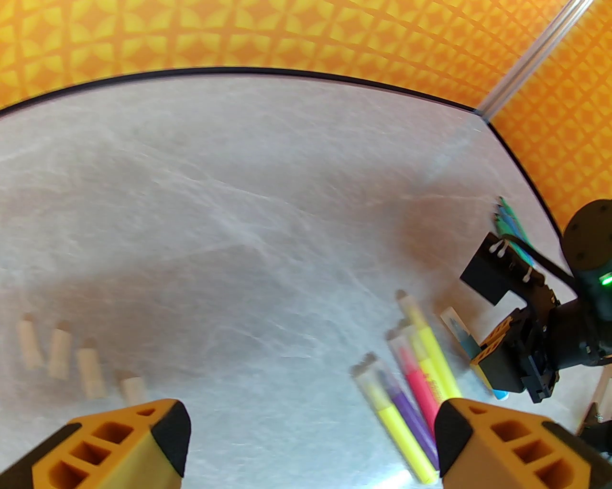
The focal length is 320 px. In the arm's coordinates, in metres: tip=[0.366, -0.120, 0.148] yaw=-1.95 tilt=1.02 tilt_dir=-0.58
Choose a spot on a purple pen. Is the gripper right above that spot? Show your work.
Purple pen: pixel (413, 420)
Going straight down, the gripper lands at: (228, 412)
Gap right in the image ≈ 0.150 m
Gap up in the image ≈ -0.012 m
Image right, in the arm's axes = (cos(yaw), sin(yaw)) = (cos(-1.95), sin(-1.95)) = (-0.370, -0.929)
Image up, in the arm's axes = (-sin(yaw), cos(yaw)) = (0.929, -0.370)
Move = gap right × image right + gap up × image up = 0.150 × (-0.370, -0.929) + (-0.012) × (0.929, -0.370) = (-0.067, -0.135) m
Target = tip + move = (0.366, -0.120) + (-0.067, -0.135) = (0.299, -0.255) m
Distance to move = √((-0.067)² + (-0.135)²) = 0.151 m
Lined up (within 0.02 m)? 0.151 ≥ 0.02, so no
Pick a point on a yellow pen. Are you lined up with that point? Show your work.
Yellow pen: pixel (366, 377)
Going straight down, the gripper lands at: (228, 412)
Gap right in the image ≈ 0.108 m
Gap up in the image ≈ 0.029 m
Image right, in the arm's axes = (cos(yaw), sin(yaw)) = (cos(-1.95), sin(-1.95)) = (-0.370, -0.929)
Image up, in the arm's axes = (-sin(yaw), cos(yaw)) = (0.929, -0.370)
Move = gap right × image right + gap up × image up = 0.108 × (-0.370, -0.929) + 0.029 × (0.929, -0.370) = (-0.013, -0.111) m
Target = tip + move = (0.366, -0.120) + (-0.013, -0.111) = (0.353, -0.231) m
Distance to move = √((-0.013)² + (-0.111)²) = 0.112 m
Lined up (within 0.02 m)? 0.112 ≥ 0.02, so no
